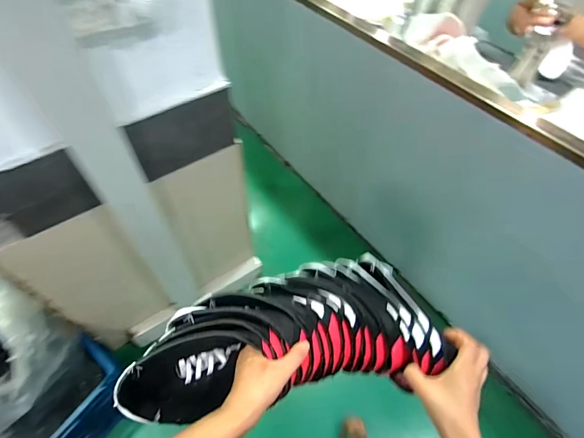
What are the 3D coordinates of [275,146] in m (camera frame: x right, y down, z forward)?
(-0.098, -0.416, 1.946)

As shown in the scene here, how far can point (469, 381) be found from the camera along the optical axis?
43.1 cm

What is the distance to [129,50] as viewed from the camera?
0.660 metres

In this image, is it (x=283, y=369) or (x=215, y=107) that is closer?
(x=283, y=369)

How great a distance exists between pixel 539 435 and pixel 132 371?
5.248ft

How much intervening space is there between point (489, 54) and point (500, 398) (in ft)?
4.678

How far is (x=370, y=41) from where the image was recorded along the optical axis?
1125 mm

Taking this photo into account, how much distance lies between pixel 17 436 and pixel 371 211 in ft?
5.017

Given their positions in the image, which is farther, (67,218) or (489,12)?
(489,12)

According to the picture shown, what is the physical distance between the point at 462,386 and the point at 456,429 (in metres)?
0.050

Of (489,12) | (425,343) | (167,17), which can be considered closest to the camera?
(425,343)

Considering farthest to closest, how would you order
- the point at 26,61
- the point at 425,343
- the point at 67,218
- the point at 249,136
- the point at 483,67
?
the point at 249,136
the point at 483,67
the point at 67,218
the point at 26,61
the point at 425,343

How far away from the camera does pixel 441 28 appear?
3.246 ft

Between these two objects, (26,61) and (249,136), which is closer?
(26,61)

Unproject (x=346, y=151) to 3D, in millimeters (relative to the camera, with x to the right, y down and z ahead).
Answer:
(243, -304, 1551)

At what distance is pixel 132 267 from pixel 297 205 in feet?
3.571

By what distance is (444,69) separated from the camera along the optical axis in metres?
0.946

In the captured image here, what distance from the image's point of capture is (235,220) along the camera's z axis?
126.9cm

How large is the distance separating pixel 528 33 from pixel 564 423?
157.2 centimetres

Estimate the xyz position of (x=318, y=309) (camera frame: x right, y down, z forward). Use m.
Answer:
(0.037, 0.127, 0.479)

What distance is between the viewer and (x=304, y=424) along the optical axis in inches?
50.55

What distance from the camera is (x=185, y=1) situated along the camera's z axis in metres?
0.689

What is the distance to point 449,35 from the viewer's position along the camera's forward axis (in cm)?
97.6
